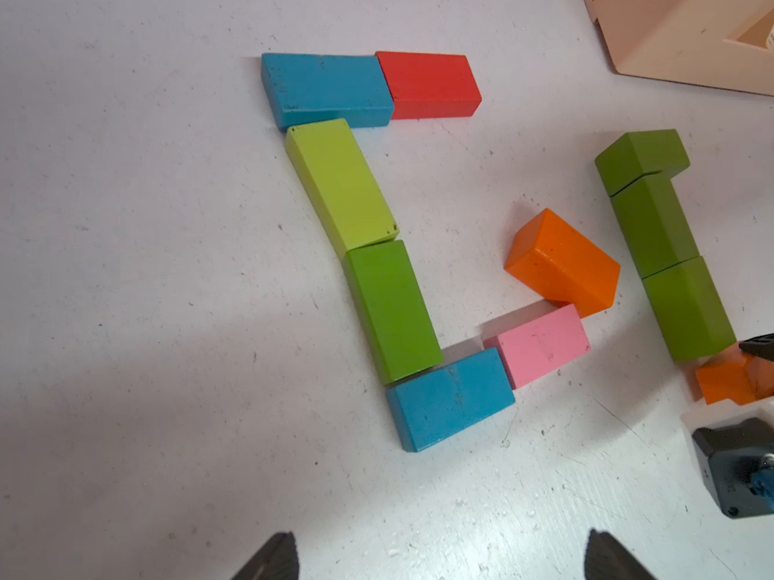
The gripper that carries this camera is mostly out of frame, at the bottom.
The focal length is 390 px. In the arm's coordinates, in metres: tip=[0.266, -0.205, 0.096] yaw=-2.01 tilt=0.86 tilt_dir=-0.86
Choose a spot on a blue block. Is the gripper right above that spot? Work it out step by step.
Blue block: pixel (450, 396)
Going straight down, the gripper lands at: (354, 515)
Gap right in the image ~ 0.038 m
Gap up in the image ~ 0.049 m
Image right, in the arm's axes = (cos(yaw), sin(yaw)) = (cos(-2.01), sin(-2.01)) = (-0.425, -0.905)
Image up, in the arm's axes = (-sin(yaw), cos(yaw)) = (0.905, -0.425)
Move = gap right * image right + gap up * image up = 0.038 * (-0.425, -0.905) + 0.049 * (0.905, -0.425) = (0.028, -0.055) m
Goal = tip + move = (0.266, -0.205) + (0.028, -0.055) = (0.294, -0.260) m
Distance to move = sqrt(0.028**2 + (-0.055)**2) = 0.062 m
Lined up (within 0.02 m)? 0.062 >= 0.02, so no
